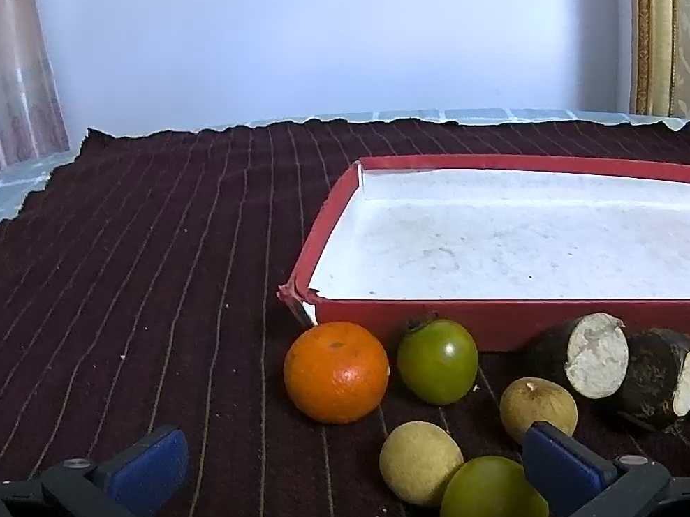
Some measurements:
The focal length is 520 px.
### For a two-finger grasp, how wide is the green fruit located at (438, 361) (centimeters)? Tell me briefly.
Around 3 cm, I'd say.

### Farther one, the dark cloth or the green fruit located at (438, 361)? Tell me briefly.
My answer is the dark cloth.

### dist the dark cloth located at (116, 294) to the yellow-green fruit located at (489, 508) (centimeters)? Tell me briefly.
Just about 27 cm.

